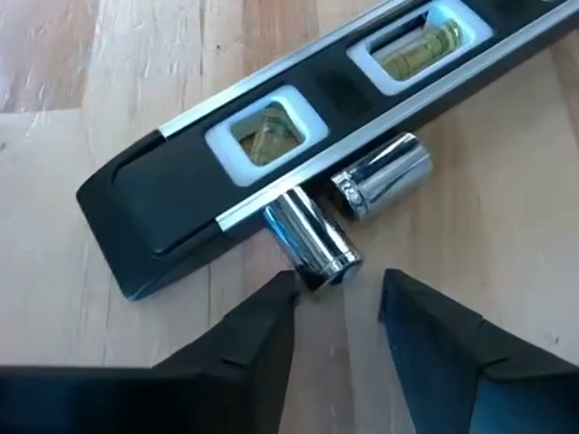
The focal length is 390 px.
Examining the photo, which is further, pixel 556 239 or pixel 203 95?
pixel 203 95

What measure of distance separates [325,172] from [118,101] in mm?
81

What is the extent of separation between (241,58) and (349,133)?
56mm

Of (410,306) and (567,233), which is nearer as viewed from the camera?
(410,306)

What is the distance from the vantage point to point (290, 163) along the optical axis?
10.9 centimetres

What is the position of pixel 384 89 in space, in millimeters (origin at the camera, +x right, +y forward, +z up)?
(28, 115, 38)

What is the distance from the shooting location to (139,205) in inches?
4.34

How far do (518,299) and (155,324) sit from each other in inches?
3.96

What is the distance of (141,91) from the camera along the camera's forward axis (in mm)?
140

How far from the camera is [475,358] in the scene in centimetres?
5.9

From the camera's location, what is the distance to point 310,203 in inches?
4.16

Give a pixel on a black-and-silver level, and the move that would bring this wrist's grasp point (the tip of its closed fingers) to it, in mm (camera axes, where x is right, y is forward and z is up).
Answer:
(319, 109), offset (-7, 6, 52)

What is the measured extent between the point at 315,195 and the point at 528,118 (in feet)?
0.247

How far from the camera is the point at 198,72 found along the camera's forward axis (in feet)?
0.461

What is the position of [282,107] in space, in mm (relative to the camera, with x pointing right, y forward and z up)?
(-2, 117, 32)

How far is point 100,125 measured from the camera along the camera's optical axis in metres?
0.136

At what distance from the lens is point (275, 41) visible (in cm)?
14.2

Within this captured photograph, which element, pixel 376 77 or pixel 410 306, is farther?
pixel 376 77
